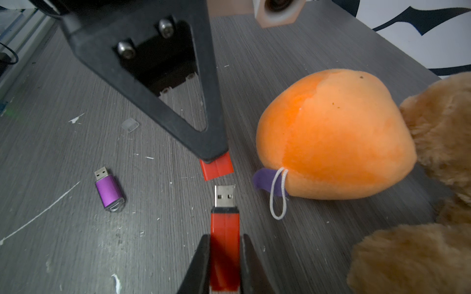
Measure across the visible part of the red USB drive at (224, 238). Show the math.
True size ≈ 1.6 cm
Edge pixels: (210, 238), (239, 238)
Apparent size = 239 − 210 = 29 px
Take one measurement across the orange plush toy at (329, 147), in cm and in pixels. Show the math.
True size ≈ 9.8 cm
Edge pixels: (311, 74), (343, 199)
Apparent size = √((343 − 311)² + (199 − 74)²) = 129 px
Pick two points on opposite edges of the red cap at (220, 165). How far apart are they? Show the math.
True size ≈ 1.6 cm
Edge pixels: (202, 170), (231, 162)
Apparent size = √((231 − 202)² + (170 − 162)²) = 30 px
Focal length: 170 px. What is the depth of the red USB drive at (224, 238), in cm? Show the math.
Distance from the camera = focal length × true size ÷ apparent size = 170 × 1.6 ÷ 29 = 9.4 cm
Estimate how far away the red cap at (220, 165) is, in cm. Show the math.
Distance from the camera = focal length × true size ÷ apparent size = 170 × 1.6 ÷ 30 = 9.1 cm
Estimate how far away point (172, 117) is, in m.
0.08
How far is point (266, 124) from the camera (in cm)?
15.2
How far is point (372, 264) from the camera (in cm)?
10.5
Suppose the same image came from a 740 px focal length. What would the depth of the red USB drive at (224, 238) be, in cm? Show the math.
Distance from the camera = focal length × true size ÷ apparent size = 740 × 1.6 ÷ 29 = 40.8 cm
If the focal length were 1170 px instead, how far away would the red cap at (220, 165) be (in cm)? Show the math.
Distance from the camera = focal length × true size ÷ apparent size = 1170 × 1.6 ÷ 30 = 62.4 cm
